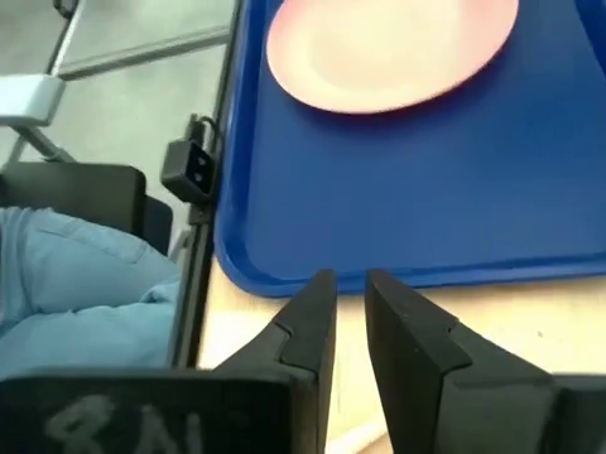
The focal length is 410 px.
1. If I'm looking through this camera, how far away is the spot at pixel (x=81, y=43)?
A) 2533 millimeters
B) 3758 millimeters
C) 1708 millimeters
A) 2533 millimeters
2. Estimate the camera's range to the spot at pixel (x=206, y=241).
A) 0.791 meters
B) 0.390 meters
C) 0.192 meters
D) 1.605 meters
B) 0.390 meters
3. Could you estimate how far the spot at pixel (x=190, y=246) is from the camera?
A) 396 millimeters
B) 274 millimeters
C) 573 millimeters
A) 396 millimeters
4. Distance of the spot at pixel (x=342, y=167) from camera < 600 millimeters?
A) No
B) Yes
B) Yes
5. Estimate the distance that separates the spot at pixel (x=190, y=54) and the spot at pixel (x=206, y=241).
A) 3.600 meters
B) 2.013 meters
B) 2.013 meters
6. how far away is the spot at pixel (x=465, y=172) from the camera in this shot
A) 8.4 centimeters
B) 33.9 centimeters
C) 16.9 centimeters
B) 33.9 centimeters
